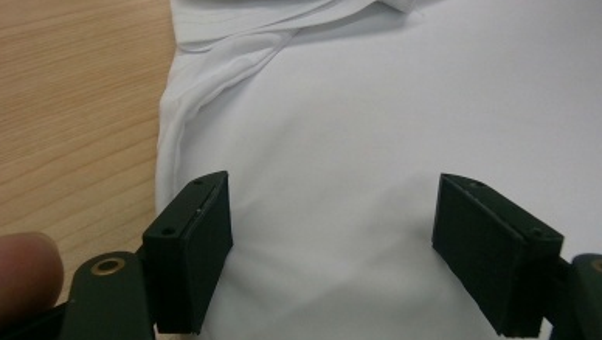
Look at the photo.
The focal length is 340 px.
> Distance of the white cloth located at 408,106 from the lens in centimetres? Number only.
12.6
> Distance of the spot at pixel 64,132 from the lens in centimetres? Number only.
12.8
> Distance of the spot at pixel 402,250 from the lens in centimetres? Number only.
9.1
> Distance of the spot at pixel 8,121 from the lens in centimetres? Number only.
13.1
